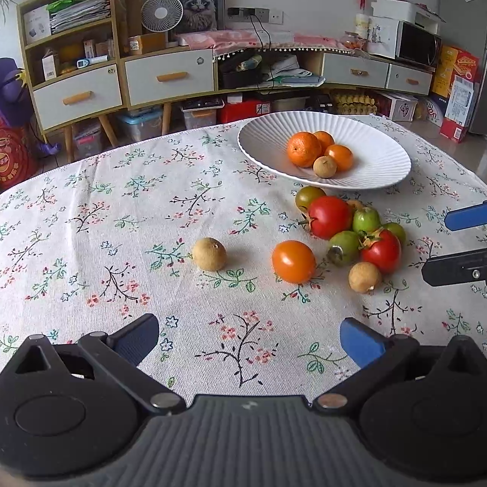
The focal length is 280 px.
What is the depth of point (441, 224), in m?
0.270
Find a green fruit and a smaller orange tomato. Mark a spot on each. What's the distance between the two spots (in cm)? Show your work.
Green fruit: at (343, 251), depth ~ 21.6 cm
Smaller orange tomato: at (292, 259), depth ~ 19.9 cm
Gap in the image plane ~ 4.4 cm
Depth gap = 21.6 - 19.9 = 1.7 cm
Straight-line distance = sqrt(gap in the image plane**2 + depth gap**2) = sqrt(4.4**2 + 1.7**2) = 4.7 cm
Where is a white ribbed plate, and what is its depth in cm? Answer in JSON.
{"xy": [381, 165], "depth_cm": 30.6}
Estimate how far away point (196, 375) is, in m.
0.163
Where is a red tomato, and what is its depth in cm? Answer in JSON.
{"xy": [383, 252], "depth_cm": 20.6}
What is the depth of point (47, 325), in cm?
17.9
